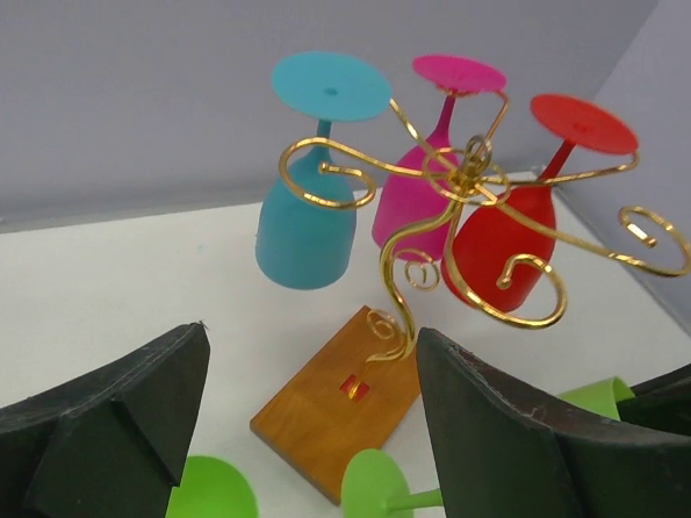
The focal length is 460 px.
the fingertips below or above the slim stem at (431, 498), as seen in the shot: Above.
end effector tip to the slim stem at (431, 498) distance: 20 cm.
